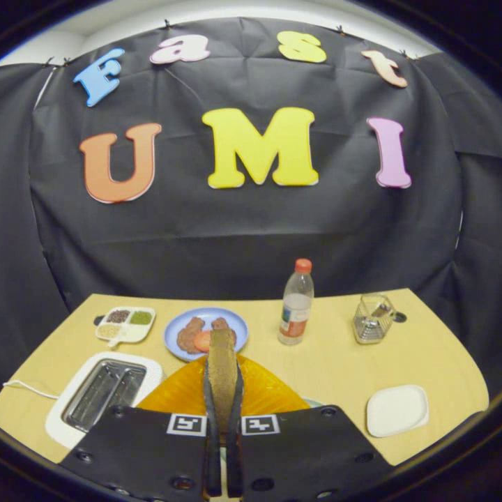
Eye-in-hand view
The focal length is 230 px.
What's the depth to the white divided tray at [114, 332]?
about 507 millimetres
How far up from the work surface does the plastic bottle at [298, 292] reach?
about 227 millimetres
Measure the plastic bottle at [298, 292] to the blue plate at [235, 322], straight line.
about 212 millimetres
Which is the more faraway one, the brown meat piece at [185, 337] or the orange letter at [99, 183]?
the orange letter
